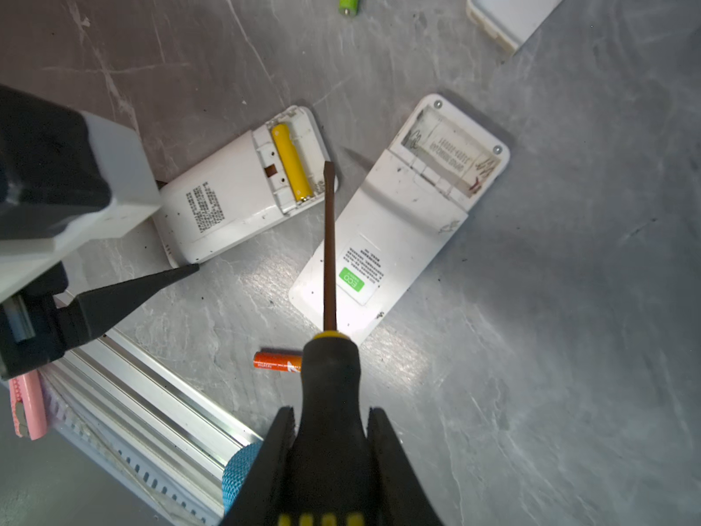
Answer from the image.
- For the red-orange battery @ <277, 361> and the screwdriver @ <330, 360>, how much farther from the camera is the first, in cm? Roughly is fine. Write numbers in words.
- Eleven centimetres
- Quick one: pixel <621, 249> or pixel <452, 442>, which is farther out from the camera?
- Pixel <452, 442>
- Pixel <336, 478> closer than 10 centimetres to the lens? Yes or no?
- Yes
- If I'm looking through this camera, how far away is pixel <454, 318>, in cm? Roughly is fine. Write numbers in words.
- Eighteen centimetres
- does the camera sit more than 20 centimetres from pixel <557, 173>
Yes or no?
- No
